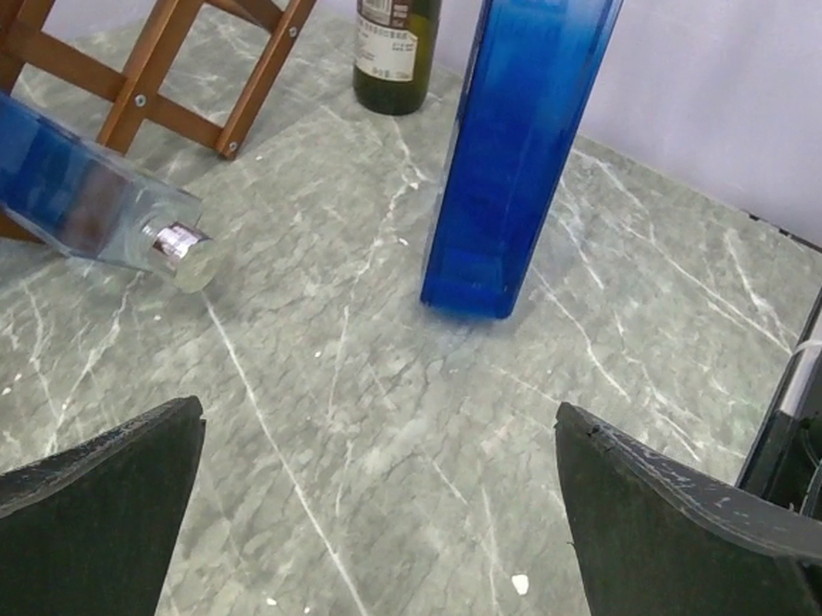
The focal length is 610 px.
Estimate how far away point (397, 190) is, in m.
0.515
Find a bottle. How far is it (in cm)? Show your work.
Pixel: (393, 46)
Edge pixels: (356, 54), (432, 59)
Apparent size = sqrt((432 - 356)^2 + (59 - 54)^2) = 76 px
Physical size ≈ 6.9 cm
Distance = focal length * physical size / apparent size = 610 * 6.9 / 76 = 55.4 cm
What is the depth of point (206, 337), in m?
0.390
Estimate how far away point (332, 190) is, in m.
0.504
